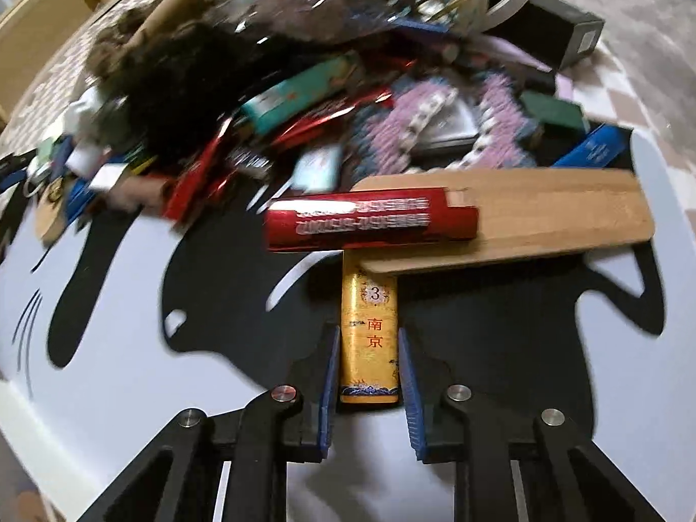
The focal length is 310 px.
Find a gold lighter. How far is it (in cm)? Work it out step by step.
Pixel: (370, 342)
Endpoints: (340, 328), (398, 329)
Apparent size = sqrt((398 - 340)^2 + (329 - 328)^2) = 58 px
Actual size ≈ 2.2 cm
Depth = focal length * actual size / apparent size = 310 * 2.2 / 58 = 11.8 cm
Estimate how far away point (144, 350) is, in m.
0.129
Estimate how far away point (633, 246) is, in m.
0.126
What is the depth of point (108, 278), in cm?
15.1
